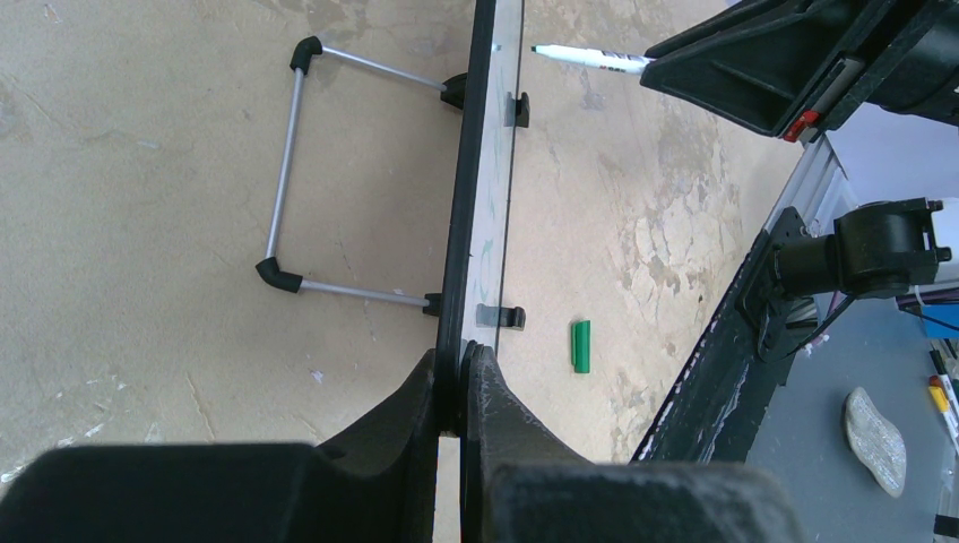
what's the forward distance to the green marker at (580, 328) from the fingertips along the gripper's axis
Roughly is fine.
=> Close to 0.15 m.
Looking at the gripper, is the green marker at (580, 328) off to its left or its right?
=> The answer is right.
